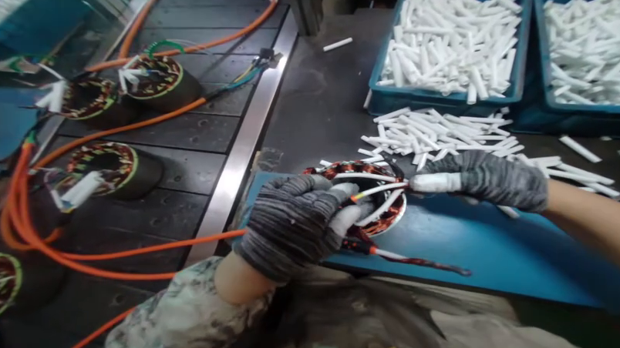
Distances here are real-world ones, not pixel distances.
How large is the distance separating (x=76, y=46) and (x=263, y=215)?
84.1 centimetres

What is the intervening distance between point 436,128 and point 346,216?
0.243 m

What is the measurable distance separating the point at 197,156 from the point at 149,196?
0.126 meters

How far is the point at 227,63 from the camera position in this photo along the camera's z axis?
524 millimetres

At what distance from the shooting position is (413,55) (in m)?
0.324

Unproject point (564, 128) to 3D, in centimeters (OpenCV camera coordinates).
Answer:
(39.2, -9.3, 35.2)

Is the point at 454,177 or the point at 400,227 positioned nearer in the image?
the point at 454,177

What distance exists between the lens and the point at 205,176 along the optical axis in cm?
44.4

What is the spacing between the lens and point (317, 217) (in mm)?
202

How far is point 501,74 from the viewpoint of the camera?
311 mm

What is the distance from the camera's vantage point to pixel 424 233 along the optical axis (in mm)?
346

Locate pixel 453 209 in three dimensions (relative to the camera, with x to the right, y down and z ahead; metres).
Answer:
(0.207, 0.069, 0.342)

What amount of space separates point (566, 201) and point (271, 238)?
0.829 feet

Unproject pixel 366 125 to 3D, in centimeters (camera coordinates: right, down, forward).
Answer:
(9.8, -11.1, 41.3)

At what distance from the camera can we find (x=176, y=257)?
0.414 metres

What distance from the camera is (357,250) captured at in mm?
222

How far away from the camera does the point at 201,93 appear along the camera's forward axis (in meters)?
0.498

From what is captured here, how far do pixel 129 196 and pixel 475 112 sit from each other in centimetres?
60.8

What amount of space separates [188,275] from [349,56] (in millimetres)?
539
